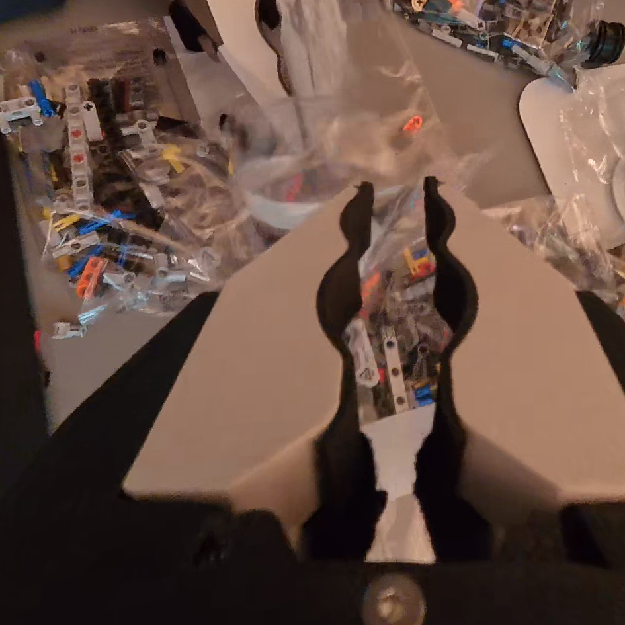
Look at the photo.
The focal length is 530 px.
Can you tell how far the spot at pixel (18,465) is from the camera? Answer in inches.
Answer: 11.4
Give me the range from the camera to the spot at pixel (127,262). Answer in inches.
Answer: 12.7
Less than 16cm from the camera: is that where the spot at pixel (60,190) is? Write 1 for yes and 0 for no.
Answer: 0
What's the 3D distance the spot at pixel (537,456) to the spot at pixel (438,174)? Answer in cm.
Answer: 29.4
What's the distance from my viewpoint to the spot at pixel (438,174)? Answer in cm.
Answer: 33.3
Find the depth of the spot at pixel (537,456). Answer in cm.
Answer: 6.7
